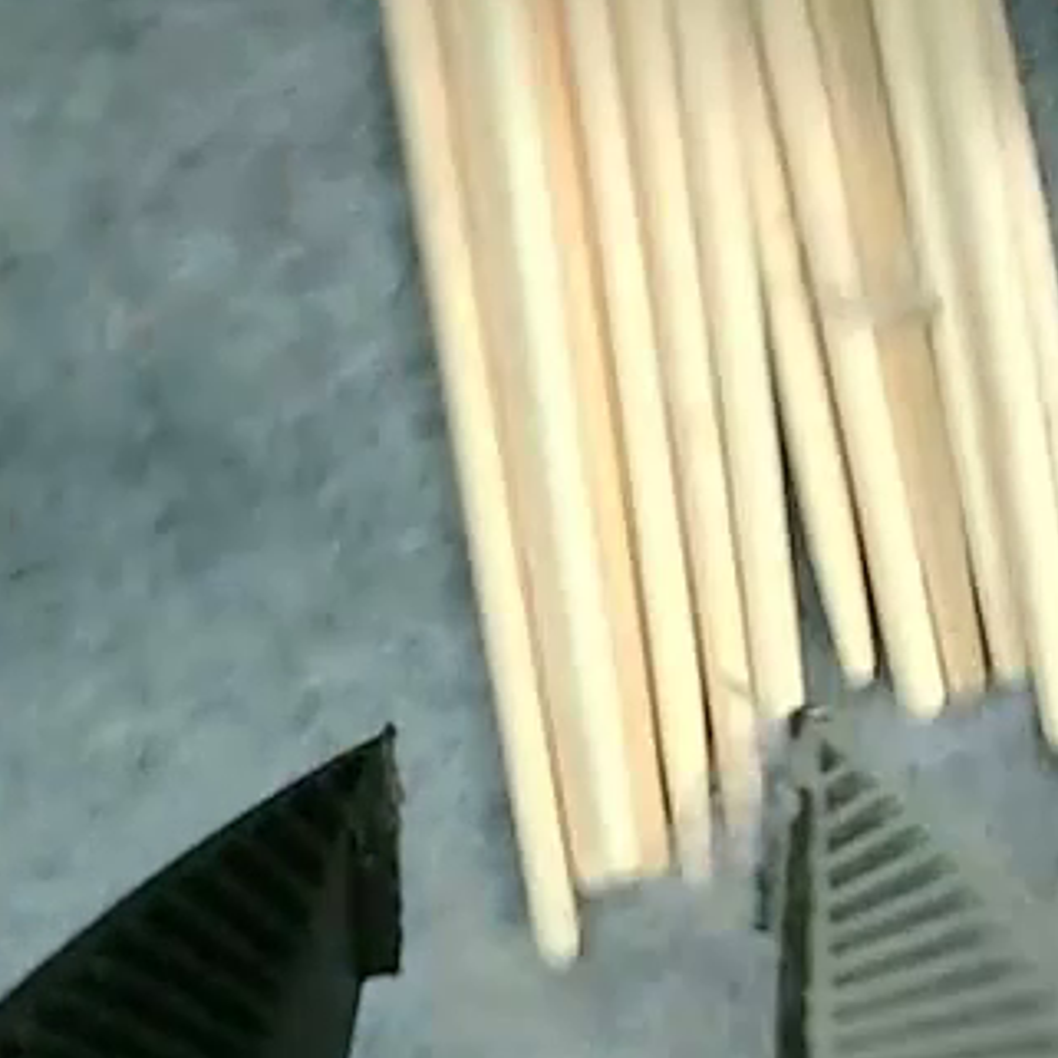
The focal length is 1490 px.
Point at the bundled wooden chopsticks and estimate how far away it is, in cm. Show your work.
Pixel: (713, 331)
Opposite edges: (442, 367), (1056, 265)
Size in the image = sqrt((1056 - 442)^2 + (367 - 265)^2) = 622 px
Real size: about 6.5 cm
Distance = focal length * real size / size in the image = 1490 * 6.5 / 622 = 15.6 cm
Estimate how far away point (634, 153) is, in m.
0.157
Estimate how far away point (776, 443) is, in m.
0.167
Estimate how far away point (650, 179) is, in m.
0.156
